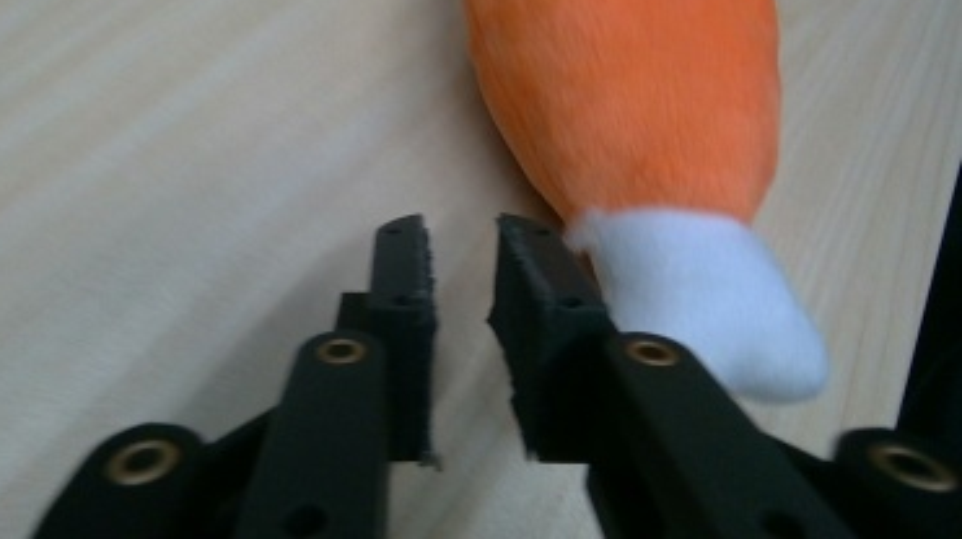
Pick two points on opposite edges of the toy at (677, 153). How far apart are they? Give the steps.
Physical size ≈ 5.5 cm
Endpoints: (527, 175), (776, 139)
Size in the image = √((776 − 527)² + (175 − 139)²) = 252 px
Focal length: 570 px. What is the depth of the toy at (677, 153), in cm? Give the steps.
Distance = focal length × physical size / size in the image = 570 × 5.5 / 252 = 12.4 cm
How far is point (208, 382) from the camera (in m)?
0.116
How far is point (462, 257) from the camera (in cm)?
13.8
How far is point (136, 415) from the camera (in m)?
0.111
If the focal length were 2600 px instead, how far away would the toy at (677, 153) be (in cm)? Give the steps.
Distance = focal length × physical size / size in the image = 2600 × 5.5 / 252 = 56.7 cm
